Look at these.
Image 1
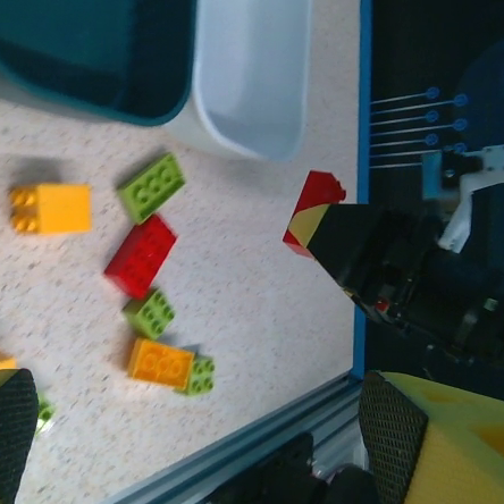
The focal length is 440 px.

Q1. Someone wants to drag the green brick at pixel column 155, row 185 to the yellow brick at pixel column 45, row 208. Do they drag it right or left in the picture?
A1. Left.

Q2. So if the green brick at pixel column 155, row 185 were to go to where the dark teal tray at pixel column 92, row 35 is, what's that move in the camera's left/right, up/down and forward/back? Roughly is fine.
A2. Left by 4 centimetres, then up by 11 centimetres, then back by 4 centimetres.

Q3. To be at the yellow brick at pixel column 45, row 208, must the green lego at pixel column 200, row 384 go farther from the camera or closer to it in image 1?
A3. Closer.

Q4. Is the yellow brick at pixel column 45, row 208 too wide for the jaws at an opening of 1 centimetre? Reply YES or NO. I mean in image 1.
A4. YES.

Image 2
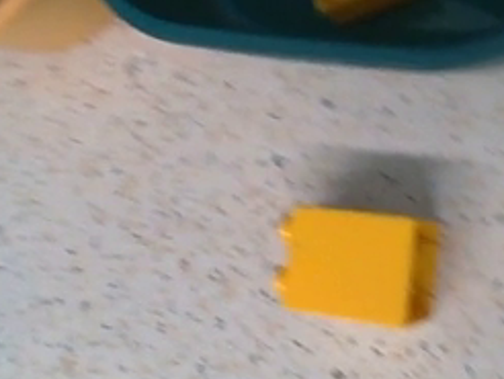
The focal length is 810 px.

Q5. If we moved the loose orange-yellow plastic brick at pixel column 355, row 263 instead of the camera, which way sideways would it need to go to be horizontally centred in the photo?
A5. Left.

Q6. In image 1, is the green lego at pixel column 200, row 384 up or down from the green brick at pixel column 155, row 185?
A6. Down.

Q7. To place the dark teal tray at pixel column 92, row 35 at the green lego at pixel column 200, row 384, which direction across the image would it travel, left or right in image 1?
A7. Right.

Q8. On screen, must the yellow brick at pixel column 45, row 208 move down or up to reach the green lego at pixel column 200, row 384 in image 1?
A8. Down.

